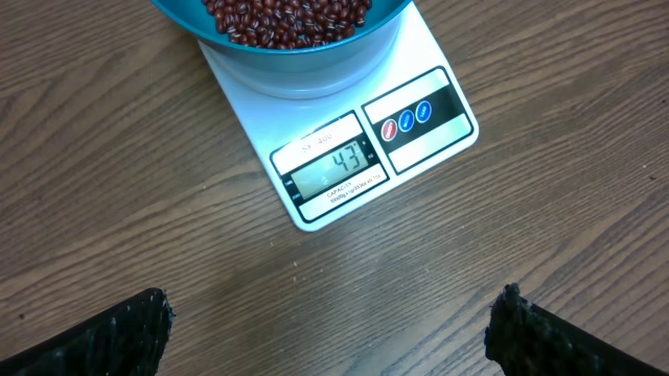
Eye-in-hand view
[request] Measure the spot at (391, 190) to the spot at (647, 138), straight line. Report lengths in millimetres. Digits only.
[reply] 214
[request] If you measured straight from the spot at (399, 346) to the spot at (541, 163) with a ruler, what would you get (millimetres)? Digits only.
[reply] 178
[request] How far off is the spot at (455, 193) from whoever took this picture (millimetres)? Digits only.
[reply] 258
